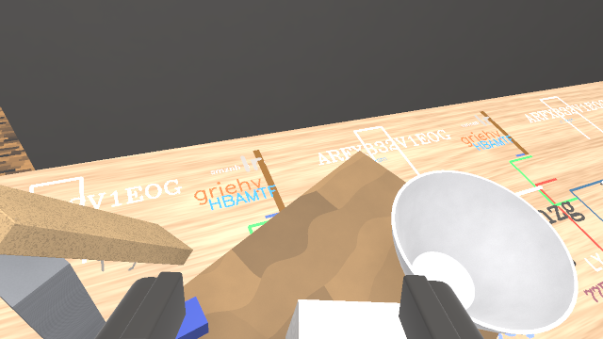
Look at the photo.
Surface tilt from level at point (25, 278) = 0 deg
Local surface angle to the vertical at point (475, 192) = 25 deg
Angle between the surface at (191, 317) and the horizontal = 0 deg
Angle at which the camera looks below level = 46 deg
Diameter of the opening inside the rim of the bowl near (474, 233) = 0.15 m
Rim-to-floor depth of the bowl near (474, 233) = 0.08 m
